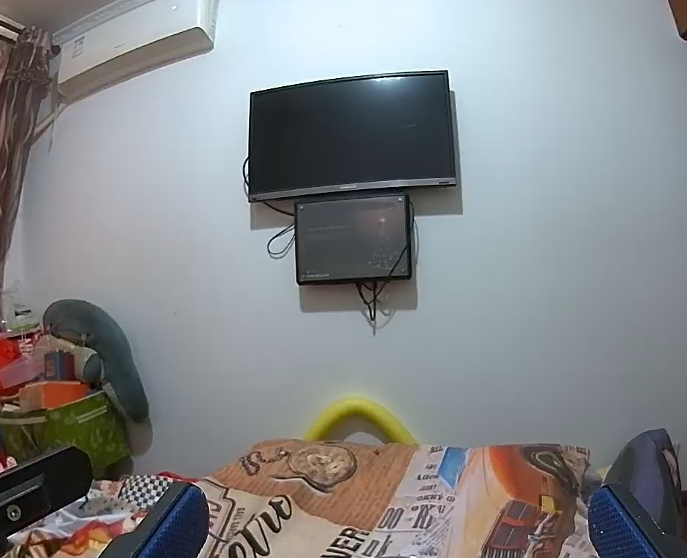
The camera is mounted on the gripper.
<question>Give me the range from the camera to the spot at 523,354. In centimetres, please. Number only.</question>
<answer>148</answer>
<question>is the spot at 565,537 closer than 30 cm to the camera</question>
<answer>no</answer>
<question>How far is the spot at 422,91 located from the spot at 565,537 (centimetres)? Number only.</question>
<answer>143</answer>
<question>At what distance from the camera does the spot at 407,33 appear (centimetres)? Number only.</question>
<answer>159</answer>
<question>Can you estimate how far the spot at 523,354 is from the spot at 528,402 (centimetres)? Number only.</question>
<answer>18</answer>
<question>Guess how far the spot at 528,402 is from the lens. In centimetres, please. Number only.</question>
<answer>147</answer>
